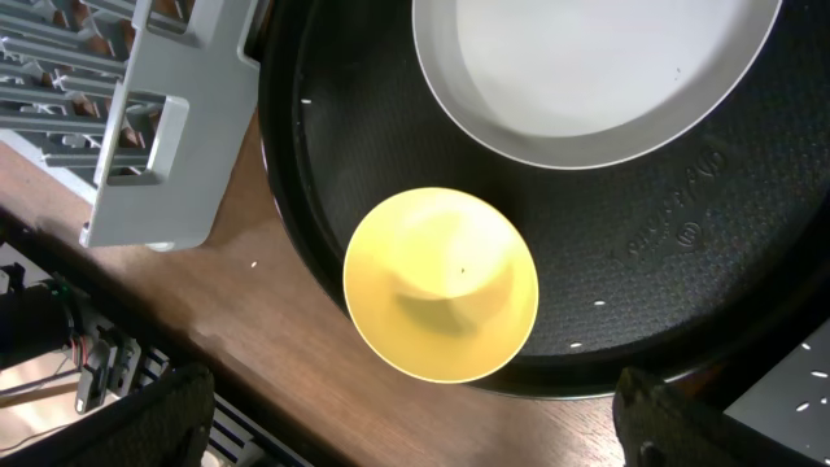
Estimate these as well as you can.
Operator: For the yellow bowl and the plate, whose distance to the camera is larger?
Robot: yellow bowl
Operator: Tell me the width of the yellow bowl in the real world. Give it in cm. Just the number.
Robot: 12.1
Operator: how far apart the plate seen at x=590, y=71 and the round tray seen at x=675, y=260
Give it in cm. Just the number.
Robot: 12.4
